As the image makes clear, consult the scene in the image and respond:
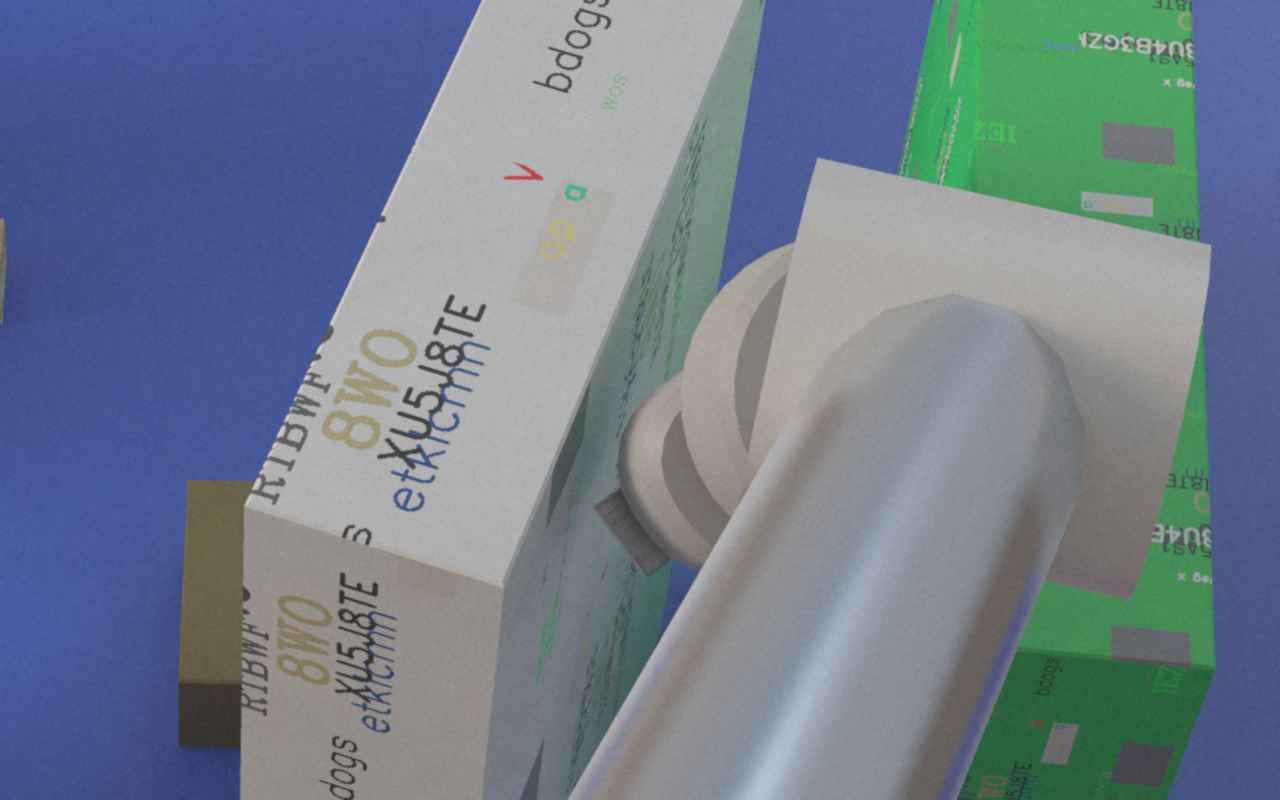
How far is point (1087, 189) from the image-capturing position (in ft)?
3.46

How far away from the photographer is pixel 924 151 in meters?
1.19

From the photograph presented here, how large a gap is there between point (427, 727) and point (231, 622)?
0.27m

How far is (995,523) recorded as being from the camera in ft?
2.07

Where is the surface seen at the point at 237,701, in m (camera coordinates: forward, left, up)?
(1.134, 0.115, -0.086)

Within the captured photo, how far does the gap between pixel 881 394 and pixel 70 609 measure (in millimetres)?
568

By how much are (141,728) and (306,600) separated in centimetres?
31.5

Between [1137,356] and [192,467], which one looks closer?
[1137,356]

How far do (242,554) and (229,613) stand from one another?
0.02 m

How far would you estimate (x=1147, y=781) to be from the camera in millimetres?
1008

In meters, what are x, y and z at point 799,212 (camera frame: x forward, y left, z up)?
(1.294, -0.052, 0.061)

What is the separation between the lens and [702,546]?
32.91 inches

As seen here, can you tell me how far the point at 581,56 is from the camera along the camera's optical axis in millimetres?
916

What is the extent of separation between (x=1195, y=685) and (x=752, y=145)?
15.08 inches

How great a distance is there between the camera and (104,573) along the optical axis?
118.7 cm

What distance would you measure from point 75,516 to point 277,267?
0.11m

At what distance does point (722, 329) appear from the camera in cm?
79.6

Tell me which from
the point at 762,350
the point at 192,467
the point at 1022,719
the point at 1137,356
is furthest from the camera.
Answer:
the point at 192,467

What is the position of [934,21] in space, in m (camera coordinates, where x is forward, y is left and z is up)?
(1.201, -0.089, 0.114)

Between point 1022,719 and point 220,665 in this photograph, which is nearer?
point 1022,719

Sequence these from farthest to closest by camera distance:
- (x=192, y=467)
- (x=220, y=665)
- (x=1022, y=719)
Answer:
(x=192, y=467) → (x=220, y=665) → (x=1022, y=719)

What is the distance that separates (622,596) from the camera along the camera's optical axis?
1.06 m

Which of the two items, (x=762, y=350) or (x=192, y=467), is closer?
(x=762, y=350)
